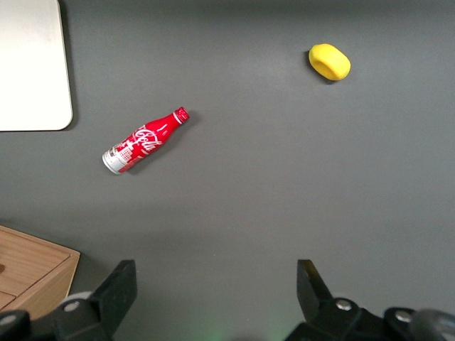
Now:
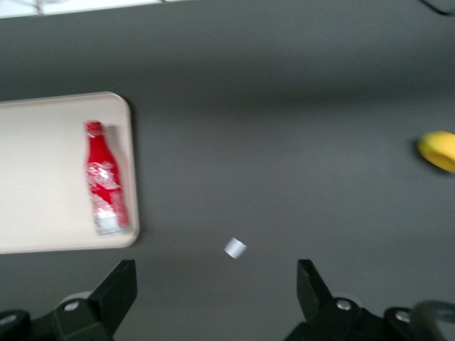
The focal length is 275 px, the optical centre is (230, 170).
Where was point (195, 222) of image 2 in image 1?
[122, 111]
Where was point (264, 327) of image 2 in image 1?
[177, 198]
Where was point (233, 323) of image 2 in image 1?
[153, 195]
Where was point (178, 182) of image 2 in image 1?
[107, 77]
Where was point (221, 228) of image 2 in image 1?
[144, 118]
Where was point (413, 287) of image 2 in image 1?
[294, 171]
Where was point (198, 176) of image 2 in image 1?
[125, 72]
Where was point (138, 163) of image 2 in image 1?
[72, 57]
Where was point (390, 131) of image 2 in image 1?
[288, 42]
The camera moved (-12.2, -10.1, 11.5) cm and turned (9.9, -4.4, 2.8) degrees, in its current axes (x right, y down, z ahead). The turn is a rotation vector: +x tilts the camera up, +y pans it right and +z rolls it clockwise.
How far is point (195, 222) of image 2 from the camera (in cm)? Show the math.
Match in image 1: (122, 111)
Lens distortion: small
With the camera's turn undone = (122, 111) rotated by (-9.9, 4.4, -2.8) degrees = (146, 165)
Shift in y = 165 - 222 = -57 px
Pixels from centre = 165 - 170 = -5 px
Depth = (focal length * move down - pixels from centre * move ahead) / shift = (275 * (-10.1) - (-5) * 11.5) / (-57) = (-2777.5 - (-57.5)) / (-57) = -2720 / (-57) = 47.7 cm
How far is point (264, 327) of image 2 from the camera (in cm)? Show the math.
Match in image 1: (177, 198)
Lens distortion: small
With the camera's turn undone = (177, 198) rotated by (-9.9, 4.4, -2.8) degrees = (200, 249)
Shift in y = 249 - 327 = -78 px
Pixels from centre = 249 - 170 = 79 px
Depth = (focal length * move down - pixels from centre * move ahead) / shift = (275 * (-10.1) - 79 * 11.5) / (-78) = (-2777.5 - 908.5) / (-78) = -3686 / (-78) = 47.3 cm
